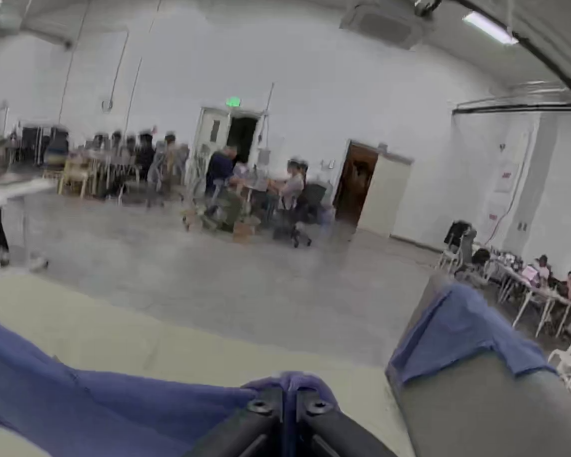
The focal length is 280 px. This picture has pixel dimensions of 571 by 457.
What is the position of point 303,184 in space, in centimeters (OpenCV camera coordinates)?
(29.0, -70.6, 454.7)

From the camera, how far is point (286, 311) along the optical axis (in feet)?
7.937

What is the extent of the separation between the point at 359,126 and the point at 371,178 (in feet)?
4.274

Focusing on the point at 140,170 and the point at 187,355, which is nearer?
the point at 187,355

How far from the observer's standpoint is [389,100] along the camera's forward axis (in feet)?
20.494

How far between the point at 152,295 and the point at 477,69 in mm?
8672

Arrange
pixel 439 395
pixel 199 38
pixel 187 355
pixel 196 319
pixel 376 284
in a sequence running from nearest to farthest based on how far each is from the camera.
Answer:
pixel 439 395 < pixel 187 355 < pixel 196 319 < pixel 376 284 < pixel 199 38

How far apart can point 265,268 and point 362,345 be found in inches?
57.62

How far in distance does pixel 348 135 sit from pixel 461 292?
6265mm

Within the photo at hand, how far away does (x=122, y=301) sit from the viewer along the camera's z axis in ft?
6.211

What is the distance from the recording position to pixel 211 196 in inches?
149.82

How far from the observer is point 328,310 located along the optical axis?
2.644 meters

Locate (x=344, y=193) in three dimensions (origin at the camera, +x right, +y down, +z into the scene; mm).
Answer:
(1444, -873, 6891)

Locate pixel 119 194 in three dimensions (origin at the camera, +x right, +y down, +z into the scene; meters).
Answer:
(-2.827, -0.667, 4.373)

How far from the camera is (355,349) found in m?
2.116

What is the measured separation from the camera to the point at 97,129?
6.346 meters

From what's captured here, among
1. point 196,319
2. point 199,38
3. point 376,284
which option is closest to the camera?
point 196,319

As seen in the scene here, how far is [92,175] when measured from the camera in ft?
14.165

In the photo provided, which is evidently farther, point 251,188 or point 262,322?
point 251,188

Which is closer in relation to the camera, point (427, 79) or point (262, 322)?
point (262, 322)

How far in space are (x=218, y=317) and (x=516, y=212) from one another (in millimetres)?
7057

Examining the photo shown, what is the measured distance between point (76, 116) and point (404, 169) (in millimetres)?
8838

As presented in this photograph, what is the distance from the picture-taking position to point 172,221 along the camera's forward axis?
4.075 m
